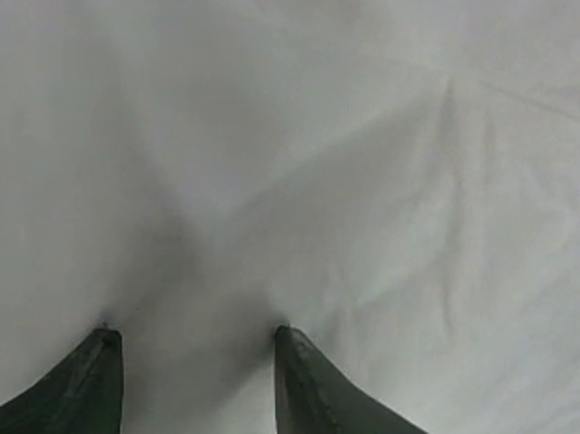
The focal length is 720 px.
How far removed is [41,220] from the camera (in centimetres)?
14.7

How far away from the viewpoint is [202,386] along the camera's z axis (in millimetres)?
168

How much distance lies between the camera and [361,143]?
15.2cm

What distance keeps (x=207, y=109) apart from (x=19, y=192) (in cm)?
4.3

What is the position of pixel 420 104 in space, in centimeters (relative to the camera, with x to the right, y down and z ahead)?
(2.6, -2.3, 15.2)

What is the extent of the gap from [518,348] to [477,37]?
7.3 centimetres

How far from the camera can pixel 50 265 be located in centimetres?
15.2

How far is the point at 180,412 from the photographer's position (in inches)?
6.65

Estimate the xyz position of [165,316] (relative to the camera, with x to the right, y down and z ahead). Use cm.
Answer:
(-2.8, 2.2, 16.0)

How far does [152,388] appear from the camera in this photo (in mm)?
165

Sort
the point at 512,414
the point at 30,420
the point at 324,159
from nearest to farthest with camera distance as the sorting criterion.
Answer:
the point at 30,420
the point at 324,159
the point at 512,414

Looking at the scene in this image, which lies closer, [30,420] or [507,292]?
[30,420]

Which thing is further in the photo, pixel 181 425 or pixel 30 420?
pixel 181 425

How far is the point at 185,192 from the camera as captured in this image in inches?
5.80

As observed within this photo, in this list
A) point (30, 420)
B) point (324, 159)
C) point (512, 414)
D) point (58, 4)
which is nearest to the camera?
point (30, 420)

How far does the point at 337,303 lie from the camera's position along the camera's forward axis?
163mm

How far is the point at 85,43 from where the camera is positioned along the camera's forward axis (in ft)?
0.439

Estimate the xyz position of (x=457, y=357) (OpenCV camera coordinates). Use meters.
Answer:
(0.039, 0.033, 0.174)

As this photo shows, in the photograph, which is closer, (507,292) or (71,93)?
(71,93)

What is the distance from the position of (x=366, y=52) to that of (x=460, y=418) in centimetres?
9.2

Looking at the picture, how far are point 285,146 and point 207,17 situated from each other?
30 mm

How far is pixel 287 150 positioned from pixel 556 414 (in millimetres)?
96
